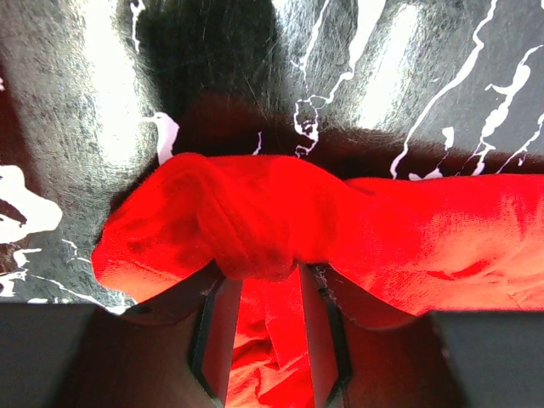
I want to know how far the red t-shirt near (246, 229) is from the camera.
=> 11.0 centimetres
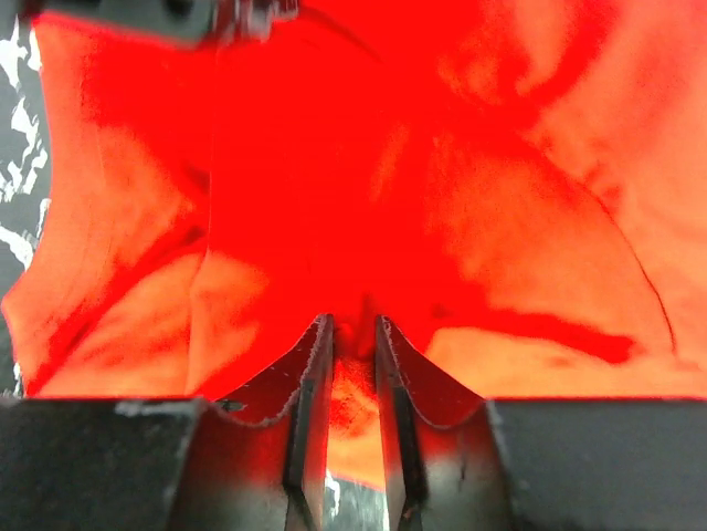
I want to know how far the red t-shirt near (442, 199) is from the camera.
=> 15.0 centimetres
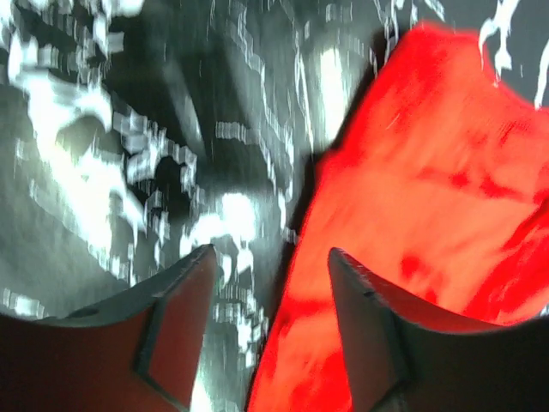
I want to know how far the red cloth near (429, 197) is from the camera.
=> 21.0 centimetres
